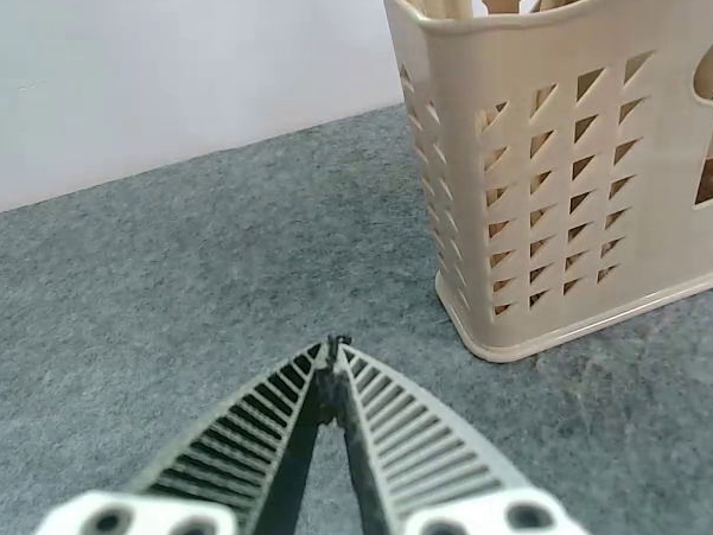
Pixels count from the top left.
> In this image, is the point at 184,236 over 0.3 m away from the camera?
Yep
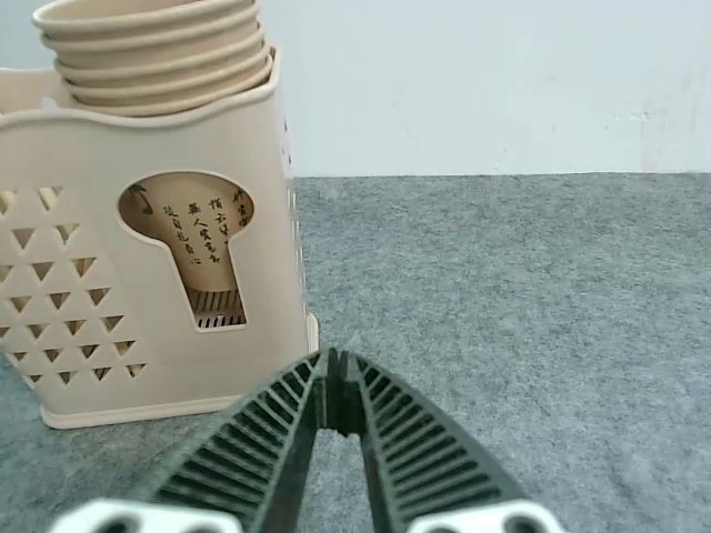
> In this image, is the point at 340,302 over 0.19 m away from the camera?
Yep
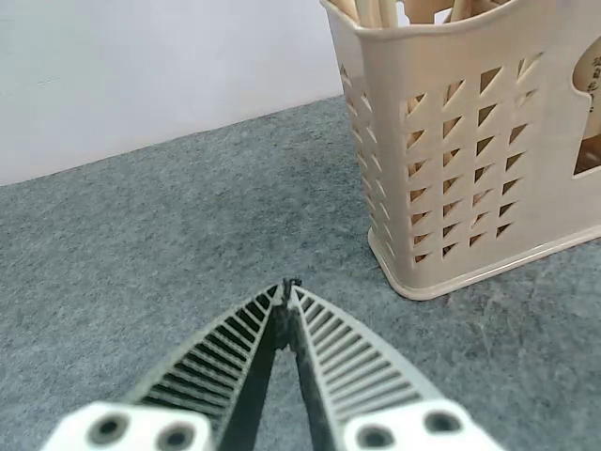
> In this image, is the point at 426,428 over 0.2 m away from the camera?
Nope
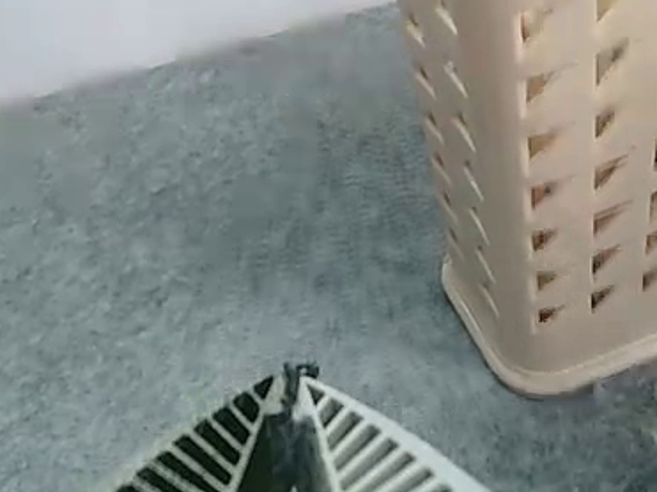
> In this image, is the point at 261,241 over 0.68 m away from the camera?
Nope
